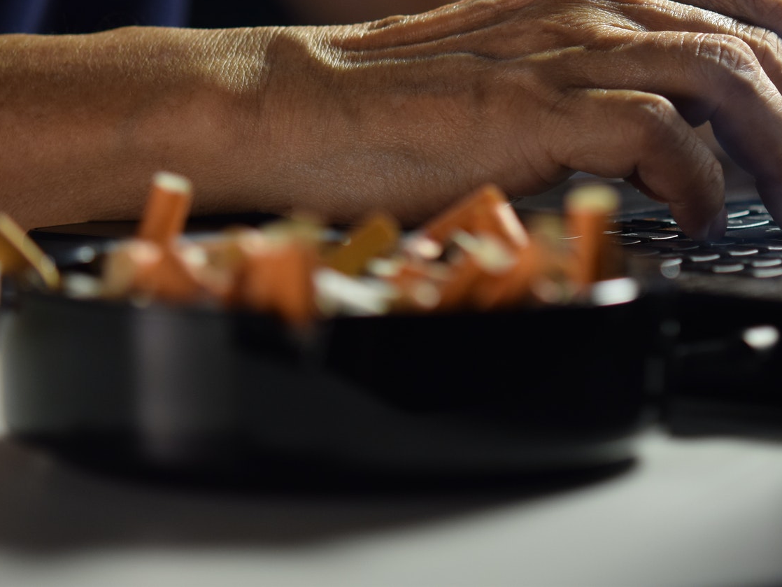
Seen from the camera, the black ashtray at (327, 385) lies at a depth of 38.0 centimetres.
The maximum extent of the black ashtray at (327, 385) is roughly 13.0 centimetres.
